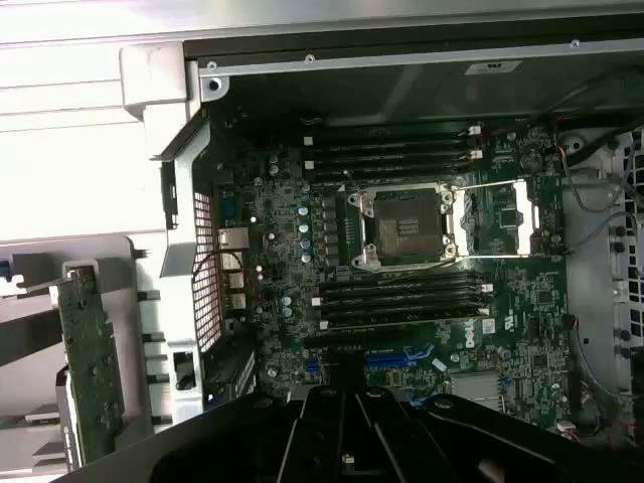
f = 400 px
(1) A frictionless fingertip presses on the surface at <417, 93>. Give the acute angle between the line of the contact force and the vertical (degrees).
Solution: 89
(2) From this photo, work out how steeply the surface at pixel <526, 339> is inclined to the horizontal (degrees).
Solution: 1
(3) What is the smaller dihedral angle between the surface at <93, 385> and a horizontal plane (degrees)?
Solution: 89
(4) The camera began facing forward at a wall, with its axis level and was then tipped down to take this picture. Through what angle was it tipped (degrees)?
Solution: 89
